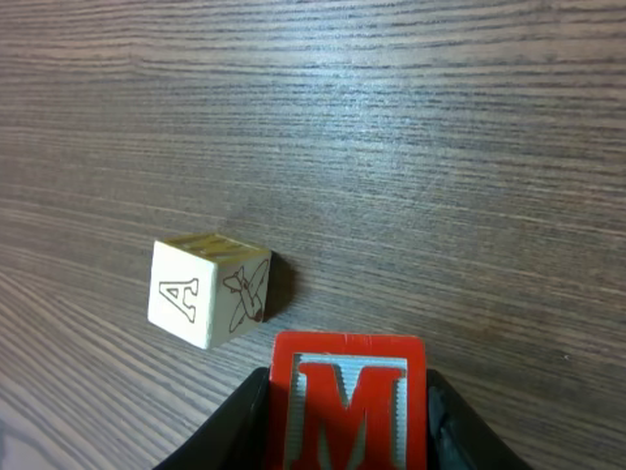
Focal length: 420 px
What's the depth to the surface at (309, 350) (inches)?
3.4 inches
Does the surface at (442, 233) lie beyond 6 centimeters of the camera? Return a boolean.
true
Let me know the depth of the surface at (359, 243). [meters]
0.139 meters
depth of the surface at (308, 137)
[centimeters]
14.5 centimeters
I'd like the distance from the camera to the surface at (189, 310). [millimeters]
141 millimeters
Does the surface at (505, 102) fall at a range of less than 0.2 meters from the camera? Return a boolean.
true
